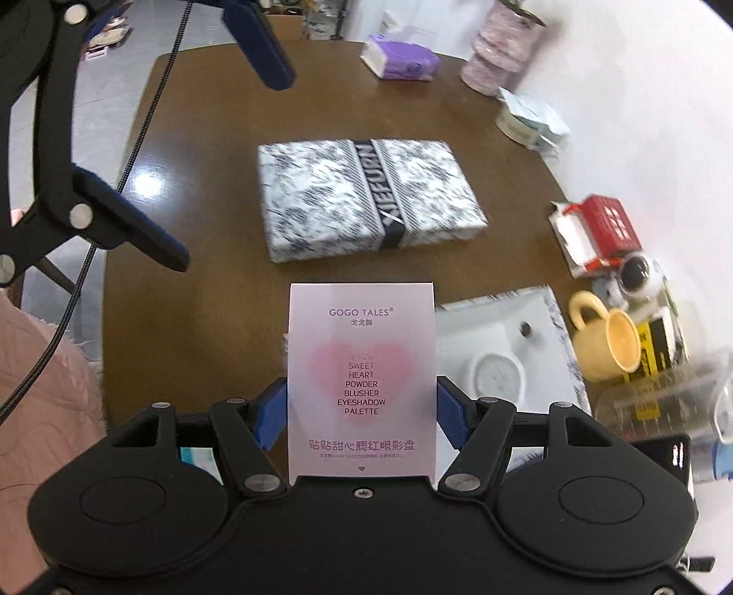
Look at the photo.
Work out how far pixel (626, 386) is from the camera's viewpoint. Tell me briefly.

Along the camera's viewing axis, pixel (626, 386) is 38.5 cm out.

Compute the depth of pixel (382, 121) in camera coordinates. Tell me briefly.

Measured from the camera, pixel (382, 121) is 54.1 cm away.

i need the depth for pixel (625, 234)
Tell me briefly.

From the viewpoint of this photo, pixel (625, 234) is 44.3 cm away.

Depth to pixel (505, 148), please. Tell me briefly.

In camera coordinates, pixel (505, 148) has a depth of 59.7 cm.

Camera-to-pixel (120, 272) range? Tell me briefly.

The depth of pixel (120, 272) is 34.7 cm.

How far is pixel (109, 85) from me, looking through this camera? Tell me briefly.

Seen from the camera, pixel (109, 85) lies at a depth of 148.5 cm.

